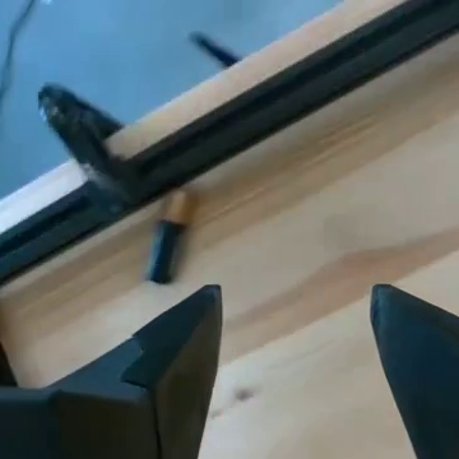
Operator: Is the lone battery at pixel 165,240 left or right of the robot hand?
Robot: That's left.
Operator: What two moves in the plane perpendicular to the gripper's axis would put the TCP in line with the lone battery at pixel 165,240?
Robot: It's 63 millimetres to the left and 22 millimetres down in the gripper's frame.
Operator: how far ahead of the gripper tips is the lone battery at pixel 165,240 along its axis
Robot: 105 millimetres in the pointing direction.
